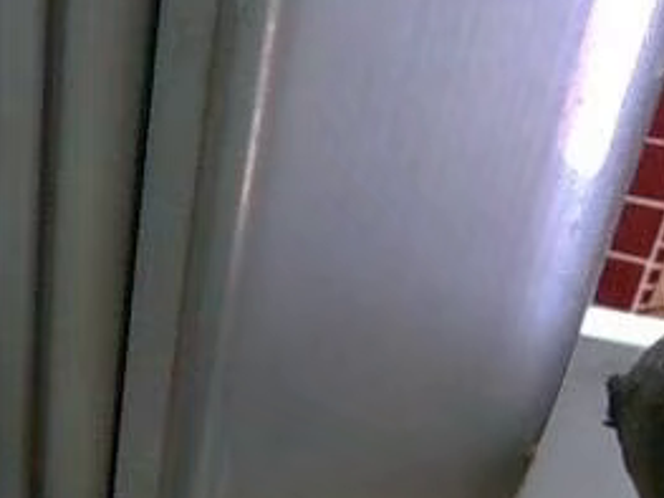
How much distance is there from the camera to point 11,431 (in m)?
0.082

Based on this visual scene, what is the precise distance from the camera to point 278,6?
70 mm

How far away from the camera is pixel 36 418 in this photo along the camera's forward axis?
0.083 metres

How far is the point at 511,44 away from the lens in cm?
7.5

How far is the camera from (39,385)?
0.081m

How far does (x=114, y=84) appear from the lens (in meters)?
0.073

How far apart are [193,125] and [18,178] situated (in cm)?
1.4

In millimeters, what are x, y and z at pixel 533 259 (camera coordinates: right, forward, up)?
(15, 81, -1)

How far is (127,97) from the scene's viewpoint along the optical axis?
7.3 centimetres

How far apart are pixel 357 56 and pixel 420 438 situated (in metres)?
0.031

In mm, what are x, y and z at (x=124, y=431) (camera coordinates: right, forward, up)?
(-17, 81, -15)

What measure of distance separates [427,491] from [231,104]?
0.037 m

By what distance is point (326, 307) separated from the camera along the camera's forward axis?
0.077 m

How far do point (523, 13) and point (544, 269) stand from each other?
0.77 inches

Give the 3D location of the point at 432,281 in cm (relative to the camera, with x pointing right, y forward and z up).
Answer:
(0.7, 7.9, -0.3)

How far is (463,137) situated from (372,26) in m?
0.011

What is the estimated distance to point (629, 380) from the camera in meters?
0.102
